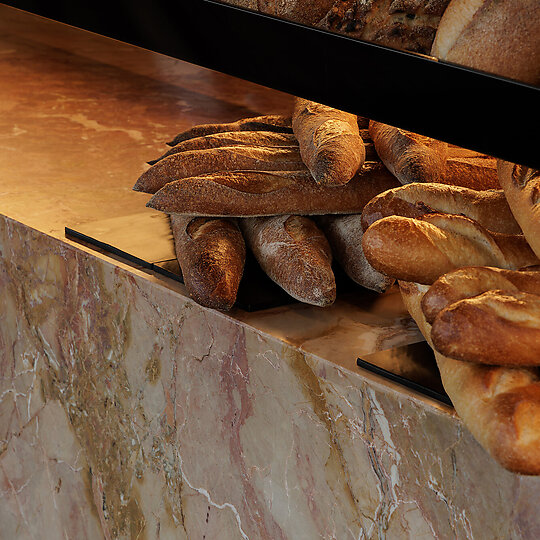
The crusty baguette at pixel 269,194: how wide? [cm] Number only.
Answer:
5.9
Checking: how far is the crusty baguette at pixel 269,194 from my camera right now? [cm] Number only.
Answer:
180.1
